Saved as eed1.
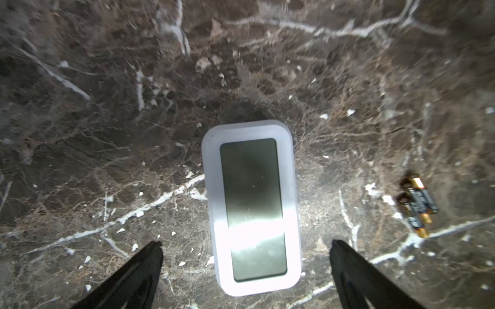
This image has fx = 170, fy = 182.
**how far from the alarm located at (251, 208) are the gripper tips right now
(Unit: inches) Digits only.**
1.9

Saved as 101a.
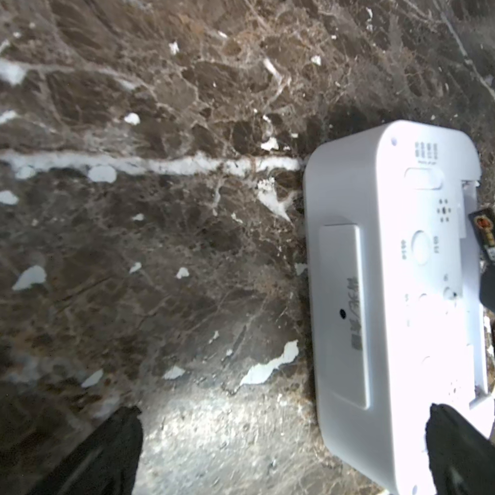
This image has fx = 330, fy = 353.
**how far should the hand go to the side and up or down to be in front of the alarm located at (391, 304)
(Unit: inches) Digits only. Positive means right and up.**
[1.6, 0.6]

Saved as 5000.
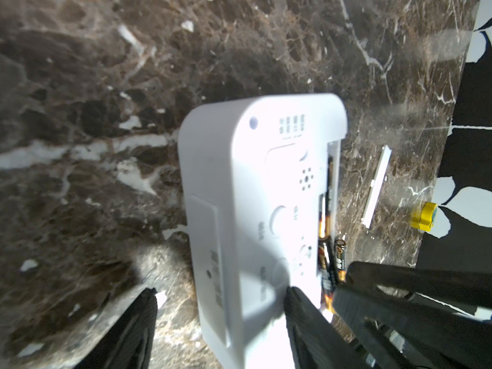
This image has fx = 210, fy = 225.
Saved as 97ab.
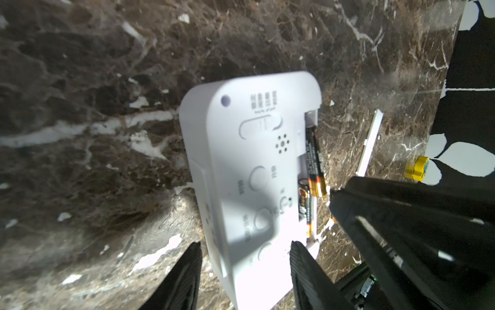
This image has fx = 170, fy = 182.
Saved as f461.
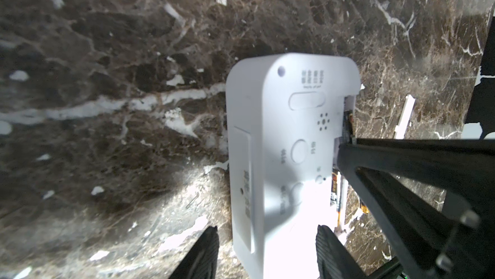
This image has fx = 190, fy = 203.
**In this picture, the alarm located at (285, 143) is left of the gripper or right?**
right

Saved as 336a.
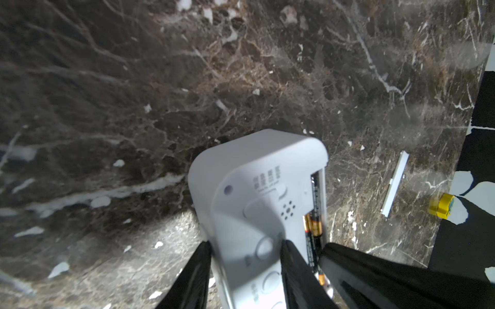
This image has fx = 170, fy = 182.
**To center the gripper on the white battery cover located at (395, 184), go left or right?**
right

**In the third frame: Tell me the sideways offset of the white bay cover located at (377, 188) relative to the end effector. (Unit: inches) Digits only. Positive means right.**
8.0

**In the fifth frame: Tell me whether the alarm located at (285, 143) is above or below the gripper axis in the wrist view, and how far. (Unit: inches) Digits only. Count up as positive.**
1.6

